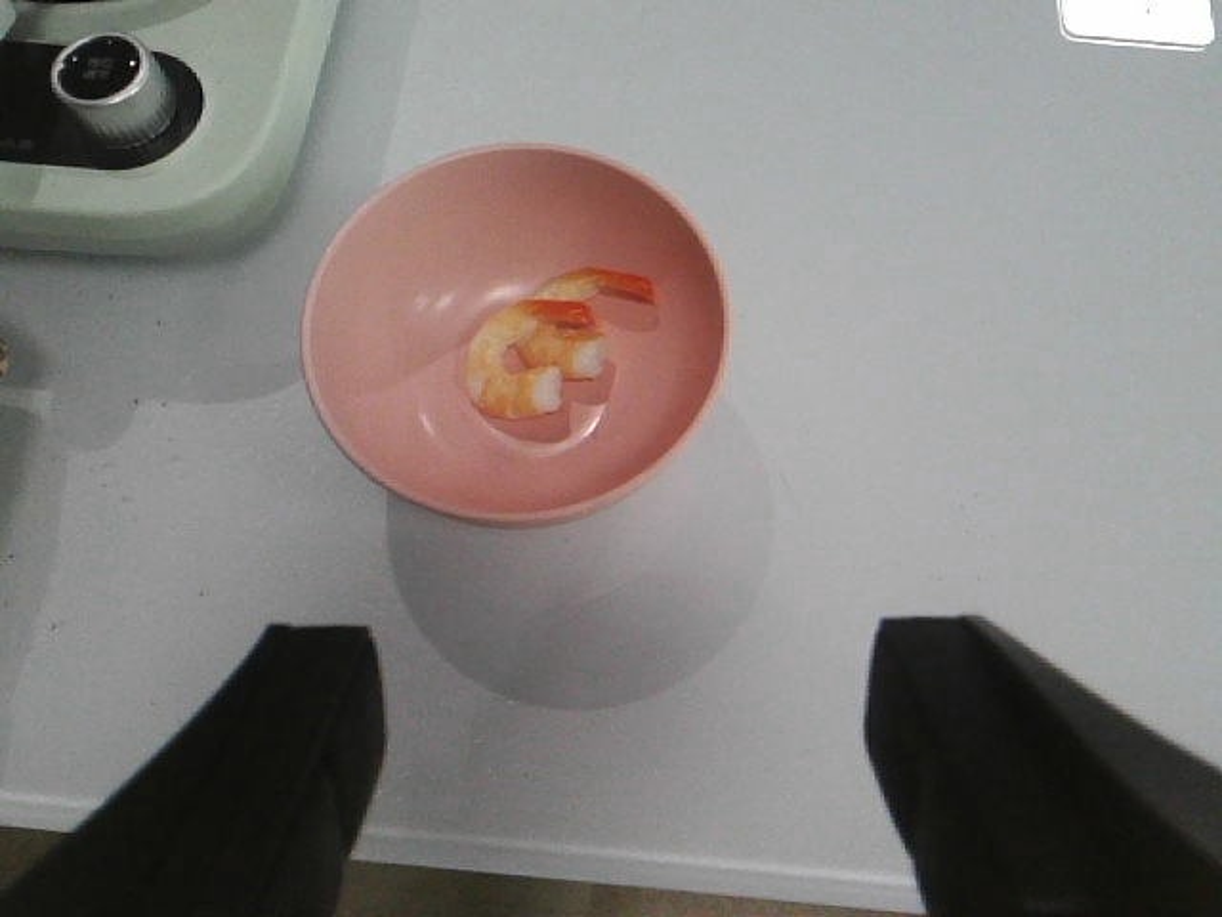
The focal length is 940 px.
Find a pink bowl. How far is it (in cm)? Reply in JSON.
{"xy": [461, 237], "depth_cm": 33.4}
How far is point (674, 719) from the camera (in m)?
0.304
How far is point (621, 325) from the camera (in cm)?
33.9
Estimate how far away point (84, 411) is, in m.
0.347
